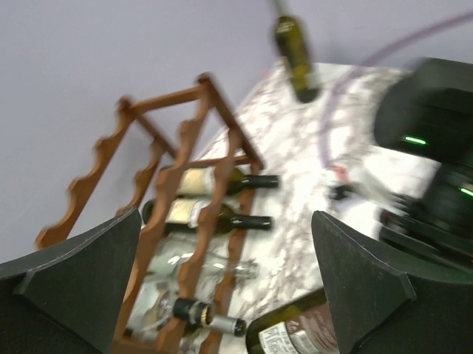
Please estimate the fingertips' distance from the wine rack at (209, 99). (Unit: centimetres)
Distance is 40.0 cm.
